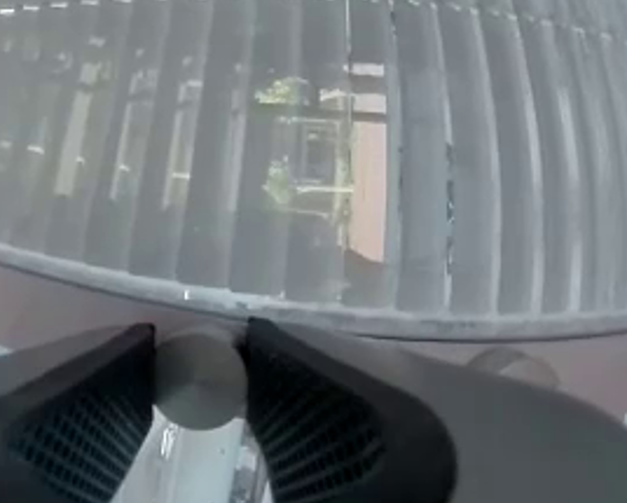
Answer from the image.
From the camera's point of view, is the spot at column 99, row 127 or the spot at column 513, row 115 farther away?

The spot at column 513, row 115.

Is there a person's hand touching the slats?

No, there isn't.

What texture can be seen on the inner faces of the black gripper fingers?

They have a grid-like pattern of ridges.

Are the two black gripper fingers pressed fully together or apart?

They are apart.

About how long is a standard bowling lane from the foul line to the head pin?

It is about 18 metres, or 60 feet, long.

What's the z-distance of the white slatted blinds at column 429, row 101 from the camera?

15.3 cm.

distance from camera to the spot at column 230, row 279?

13.7 cm.

